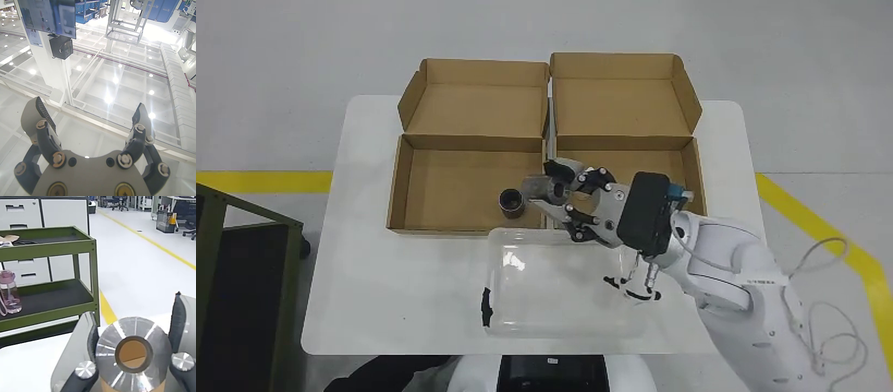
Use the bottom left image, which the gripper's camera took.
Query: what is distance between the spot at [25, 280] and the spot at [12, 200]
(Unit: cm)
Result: ~67.7 centimetres
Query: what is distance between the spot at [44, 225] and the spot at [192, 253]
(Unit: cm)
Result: ~227.8 centimetres
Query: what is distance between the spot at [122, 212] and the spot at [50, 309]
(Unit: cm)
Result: ~555.5 centimetres
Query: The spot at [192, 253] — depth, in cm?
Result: ~315.4 centimetres
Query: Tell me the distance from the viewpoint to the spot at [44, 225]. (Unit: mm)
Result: ~1736 millimetres
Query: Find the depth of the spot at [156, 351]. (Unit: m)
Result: ~0.108 metres
